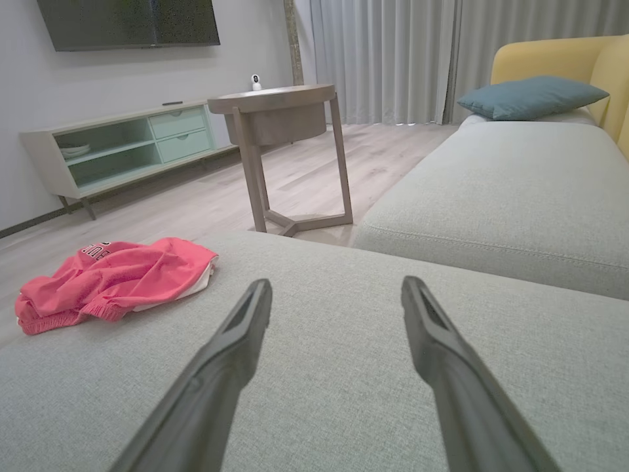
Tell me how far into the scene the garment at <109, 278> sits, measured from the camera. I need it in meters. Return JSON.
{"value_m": 0.421}
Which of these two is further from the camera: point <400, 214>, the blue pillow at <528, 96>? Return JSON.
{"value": "blue pillow at <528, 96>"}
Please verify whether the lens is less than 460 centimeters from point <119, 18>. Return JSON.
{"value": true}
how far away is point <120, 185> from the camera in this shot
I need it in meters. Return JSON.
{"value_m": 2.061}
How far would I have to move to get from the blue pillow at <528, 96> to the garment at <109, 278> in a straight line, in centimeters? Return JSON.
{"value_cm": 165.8}
